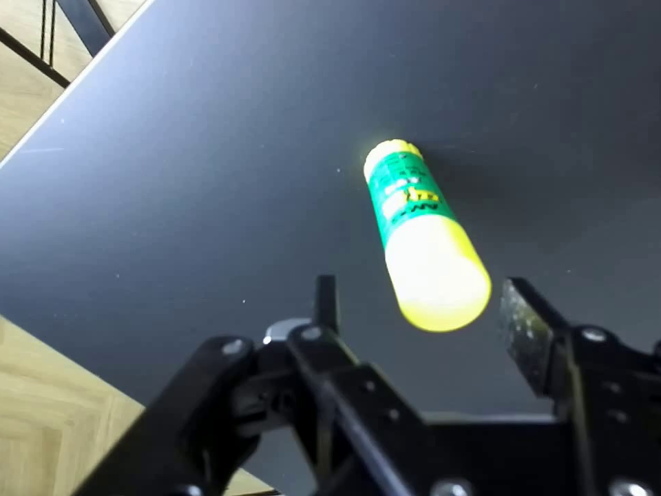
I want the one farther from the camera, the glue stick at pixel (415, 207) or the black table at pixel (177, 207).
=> The black table sits farther back.
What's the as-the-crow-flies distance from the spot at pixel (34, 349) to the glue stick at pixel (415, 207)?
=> approx 1357 mm
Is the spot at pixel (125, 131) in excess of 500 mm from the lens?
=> No
